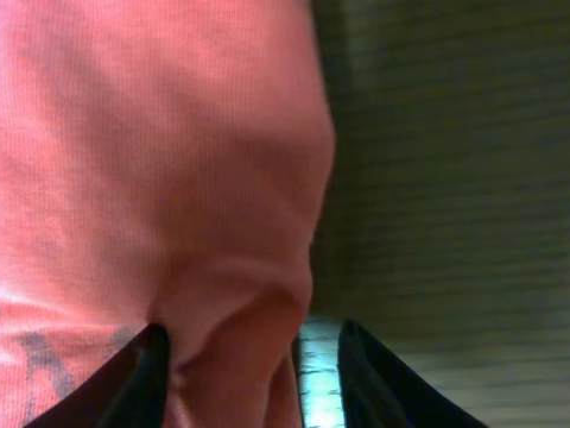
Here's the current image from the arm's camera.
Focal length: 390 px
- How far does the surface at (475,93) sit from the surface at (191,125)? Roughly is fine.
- Approximately 7cm.
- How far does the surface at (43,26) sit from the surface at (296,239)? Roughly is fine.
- Approximately 9cm.
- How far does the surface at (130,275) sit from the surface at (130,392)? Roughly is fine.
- Approximately 5cm.
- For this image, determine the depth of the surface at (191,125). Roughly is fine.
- That's 10cm.
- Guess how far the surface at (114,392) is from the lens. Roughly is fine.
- It's about 6cm away.
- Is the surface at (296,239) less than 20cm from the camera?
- Yes
